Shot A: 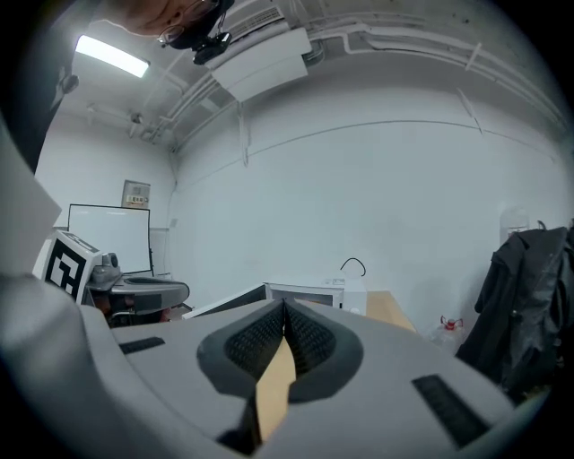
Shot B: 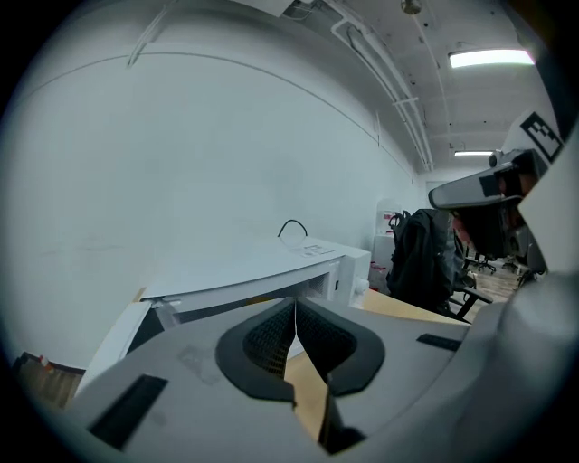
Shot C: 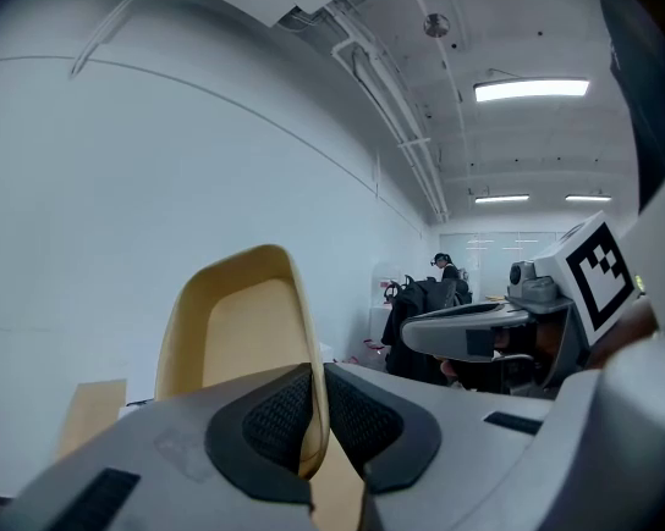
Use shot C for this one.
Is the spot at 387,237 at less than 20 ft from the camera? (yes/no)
Yes.

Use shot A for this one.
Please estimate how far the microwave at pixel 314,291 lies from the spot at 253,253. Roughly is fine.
Approximately 3 ft.

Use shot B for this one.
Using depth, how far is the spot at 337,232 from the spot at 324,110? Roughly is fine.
4 ft or so.

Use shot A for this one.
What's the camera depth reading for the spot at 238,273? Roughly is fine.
I'd estimate 4 ft.

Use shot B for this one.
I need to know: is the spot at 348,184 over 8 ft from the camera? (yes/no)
No.

